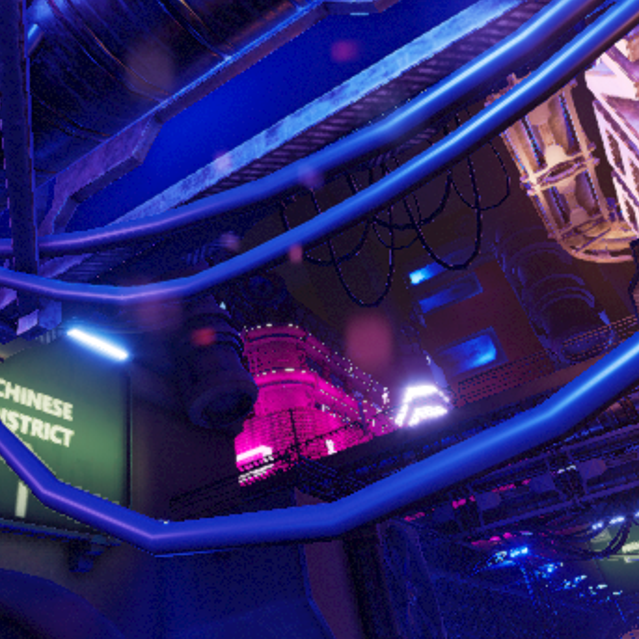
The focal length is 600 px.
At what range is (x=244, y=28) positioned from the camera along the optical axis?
117 inches

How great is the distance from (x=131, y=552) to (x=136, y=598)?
46.9 inches

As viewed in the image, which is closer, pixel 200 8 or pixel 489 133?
pixel 489 133

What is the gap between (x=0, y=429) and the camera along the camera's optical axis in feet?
11.6

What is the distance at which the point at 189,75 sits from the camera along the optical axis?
3.20 metres

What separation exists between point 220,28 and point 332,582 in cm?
1755

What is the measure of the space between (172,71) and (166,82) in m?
0.11

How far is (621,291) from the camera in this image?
75.6 meters

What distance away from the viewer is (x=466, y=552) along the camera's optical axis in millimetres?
26104

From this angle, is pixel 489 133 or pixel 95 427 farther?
pixel 95 427

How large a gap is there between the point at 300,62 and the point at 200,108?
1.26 metres

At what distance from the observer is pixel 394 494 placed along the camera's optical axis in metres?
2.28

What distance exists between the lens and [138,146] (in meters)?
4.31

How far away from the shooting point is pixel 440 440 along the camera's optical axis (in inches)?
1290

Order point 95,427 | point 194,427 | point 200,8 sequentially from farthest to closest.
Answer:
point 194,427 → point 95,427 → point 200,8

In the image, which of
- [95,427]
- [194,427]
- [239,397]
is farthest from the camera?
[194,427]

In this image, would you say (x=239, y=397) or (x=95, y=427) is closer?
(x=95, y=427)

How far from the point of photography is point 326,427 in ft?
171

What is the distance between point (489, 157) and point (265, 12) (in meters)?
82.5

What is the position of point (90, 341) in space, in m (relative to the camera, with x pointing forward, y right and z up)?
(18.45, -7.22, -0.59)

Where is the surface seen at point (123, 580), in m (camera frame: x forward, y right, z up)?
(18.04, -5.66, -7.17)

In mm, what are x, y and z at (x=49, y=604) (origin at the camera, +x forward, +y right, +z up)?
(16730, -7233, -7329)

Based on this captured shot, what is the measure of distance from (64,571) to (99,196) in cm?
1398
